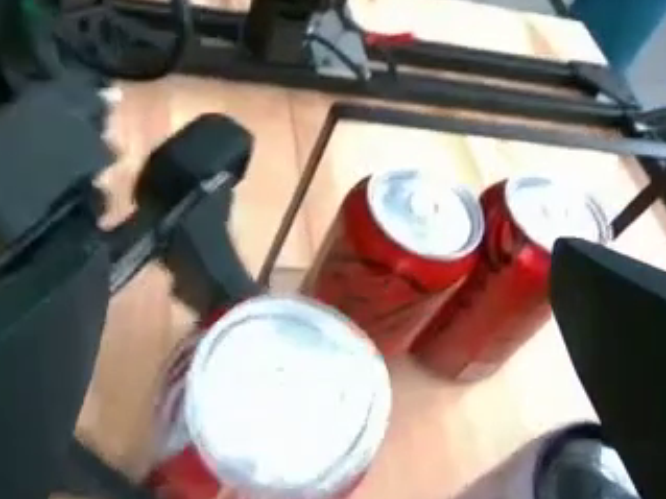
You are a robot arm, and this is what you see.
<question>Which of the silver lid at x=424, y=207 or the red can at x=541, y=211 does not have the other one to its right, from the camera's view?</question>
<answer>the red can</answer>
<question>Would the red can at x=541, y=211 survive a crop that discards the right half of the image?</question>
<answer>no</answer>
